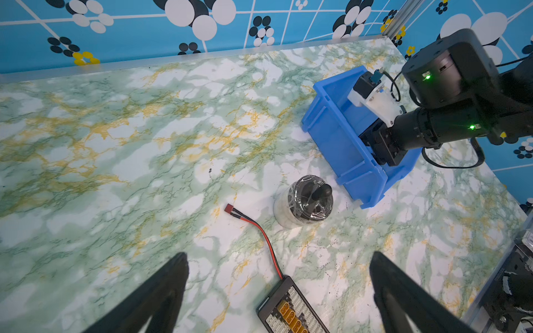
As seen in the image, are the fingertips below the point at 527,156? Yes.
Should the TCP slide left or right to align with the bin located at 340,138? To line up with the bin located at 340,138, the gripper must shift right.
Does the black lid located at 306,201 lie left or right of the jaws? In the photo, the black lid located at 306,201 is found to the right of the gripper.
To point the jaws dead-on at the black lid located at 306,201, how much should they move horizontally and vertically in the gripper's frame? The sideways and vertical offset from the gripper's axis to the black lid located at 306,201 is 4.4 centimetres to the right and 8.2 centimetres down.
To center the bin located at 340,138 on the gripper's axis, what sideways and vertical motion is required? The in-plane displacement from the gripper axis to the bin located at 340,138 amounts to 13.0 centimetres to the right and 4.7 centimetres down.
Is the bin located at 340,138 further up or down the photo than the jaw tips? The bin located at 340,138 is further up in the photo.
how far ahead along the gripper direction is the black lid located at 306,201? In the pointing direction, the distance still to close between the jaws and the black lid located at 306,201 is 14.2 centimetres.
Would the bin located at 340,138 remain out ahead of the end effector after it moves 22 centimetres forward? yes
